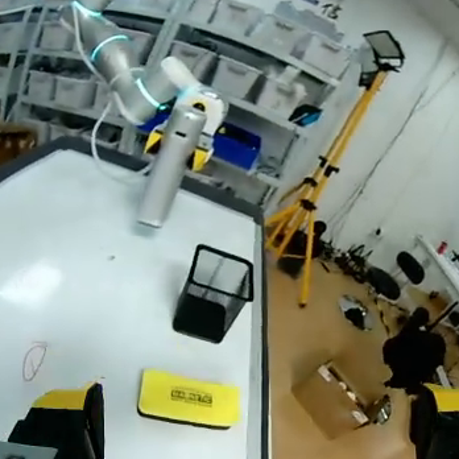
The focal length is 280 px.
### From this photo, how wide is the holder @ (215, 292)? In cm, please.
Approximately 7.0 cm

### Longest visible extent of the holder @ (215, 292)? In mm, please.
Approximately 121 mm

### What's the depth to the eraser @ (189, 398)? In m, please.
Approximately 0.263 m

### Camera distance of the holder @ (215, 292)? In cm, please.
Approximately 30.6 cm

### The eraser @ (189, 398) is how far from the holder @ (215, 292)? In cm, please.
Approximately 12.1 cm

